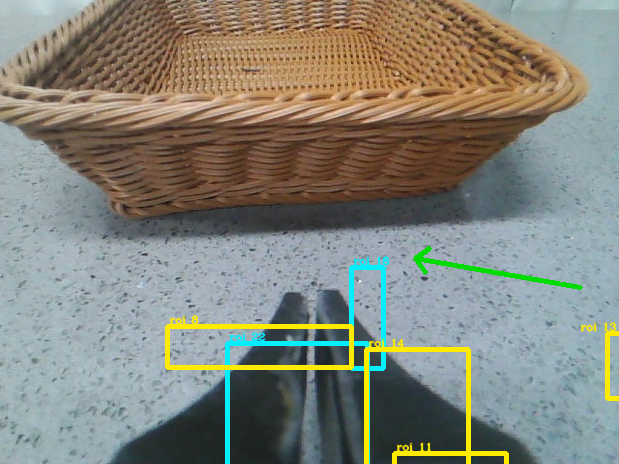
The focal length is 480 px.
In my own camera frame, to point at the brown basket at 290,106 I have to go up.
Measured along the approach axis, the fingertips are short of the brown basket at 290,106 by 8 cm.
